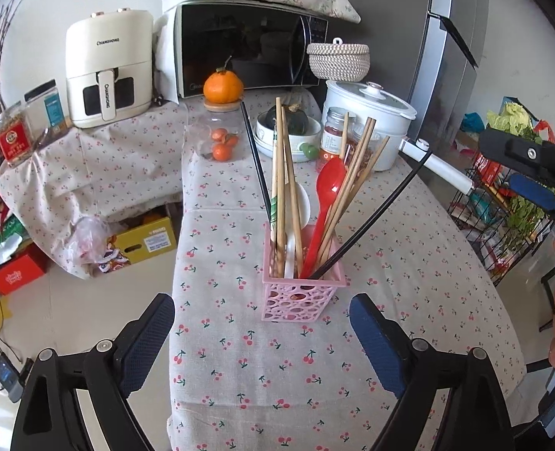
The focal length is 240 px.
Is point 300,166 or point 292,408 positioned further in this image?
point 300,166

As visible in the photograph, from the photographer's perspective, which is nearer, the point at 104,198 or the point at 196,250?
the point at 196,250

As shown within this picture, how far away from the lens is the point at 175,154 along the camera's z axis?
590 mm

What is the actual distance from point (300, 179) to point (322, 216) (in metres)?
0.272

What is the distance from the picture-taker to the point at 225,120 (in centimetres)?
45.4

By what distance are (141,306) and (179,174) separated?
39.3 centimetres

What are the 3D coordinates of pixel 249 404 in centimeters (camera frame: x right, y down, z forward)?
(-2.7, 19.0, 19.7)

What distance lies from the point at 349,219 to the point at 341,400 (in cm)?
30.7

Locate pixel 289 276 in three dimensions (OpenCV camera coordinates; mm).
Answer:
(13, 54, 251)

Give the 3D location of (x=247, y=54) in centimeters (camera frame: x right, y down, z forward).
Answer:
(-7.0, -44.3, 49.3)

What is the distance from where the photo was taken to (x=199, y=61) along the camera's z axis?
0.432 metres

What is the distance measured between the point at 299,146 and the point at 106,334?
2.267ft

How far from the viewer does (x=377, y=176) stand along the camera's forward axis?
1.811 ft

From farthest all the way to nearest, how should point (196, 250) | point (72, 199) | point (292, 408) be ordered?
point (72, 199), point (196, 250), point (292, 408)

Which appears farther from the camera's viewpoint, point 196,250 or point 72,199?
point 72,199

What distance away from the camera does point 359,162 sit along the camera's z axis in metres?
0.207

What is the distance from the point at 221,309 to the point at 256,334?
0.054 meters

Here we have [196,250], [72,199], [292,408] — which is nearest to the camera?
[292,408]

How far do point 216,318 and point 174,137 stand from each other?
1.649 ft

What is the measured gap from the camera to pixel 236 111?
46.0 centimetres

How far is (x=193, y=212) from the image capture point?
38.4 centimetres

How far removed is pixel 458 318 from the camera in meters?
0.288

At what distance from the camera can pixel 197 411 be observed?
0.593 feet
